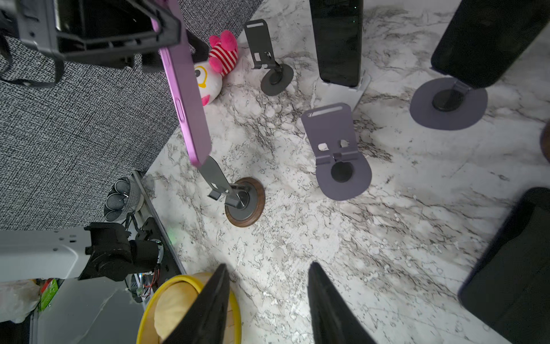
Question: If the camera swivels sideways, in which direction, right or left, is the purple phone lost before it is ever centred?
Answer: right

Question: Were the purple phone exchanged with an item placed at the very middle of the picture, in which direction, left or right, would the item be carried?
Answer: left

